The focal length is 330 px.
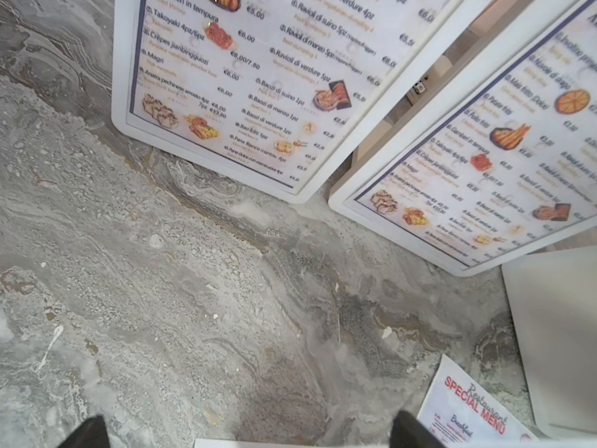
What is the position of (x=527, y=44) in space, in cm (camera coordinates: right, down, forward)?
(11.4, -8.6, 19.5)

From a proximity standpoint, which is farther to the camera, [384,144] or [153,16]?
[384,144]

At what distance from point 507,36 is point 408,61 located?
0.157 feet

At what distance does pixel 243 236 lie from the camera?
0.888 ft

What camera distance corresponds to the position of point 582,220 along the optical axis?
28.2 cm

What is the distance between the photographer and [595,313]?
0.335 meters

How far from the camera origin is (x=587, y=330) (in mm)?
338

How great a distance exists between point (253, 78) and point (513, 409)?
0.380 meters

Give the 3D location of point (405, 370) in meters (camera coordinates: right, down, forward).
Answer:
(0.092, 0.123, 0.312)

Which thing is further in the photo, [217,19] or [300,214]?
[300,214]

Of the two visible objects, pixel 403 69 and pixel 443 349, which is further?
pixel 443 349

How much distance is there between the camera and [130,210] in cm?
23.5

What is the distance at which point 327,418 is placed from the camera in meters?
0.270

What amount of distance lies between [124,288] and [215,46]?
0.530 ft

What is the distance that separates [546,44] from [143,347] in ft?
0.946

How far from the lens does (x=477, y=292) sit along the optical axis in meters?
0.370

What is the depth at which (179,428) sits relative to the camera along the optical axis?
0.722 ft

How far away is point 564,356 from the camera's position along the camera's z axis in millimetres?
349

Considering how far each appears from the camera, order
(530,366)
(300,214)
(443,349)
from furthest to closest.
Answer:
1. (530,366)
2. (443,349)
3. (300,214)

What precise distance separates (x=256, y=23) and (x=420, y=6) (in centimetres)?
8.0

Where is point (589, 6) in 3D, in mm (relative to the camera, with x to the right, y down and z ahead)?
(131, -93, 182)

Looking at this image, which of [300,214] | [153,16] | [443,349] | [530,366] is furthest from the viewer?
[530,366]

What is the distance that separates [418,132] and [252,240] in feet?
0.460
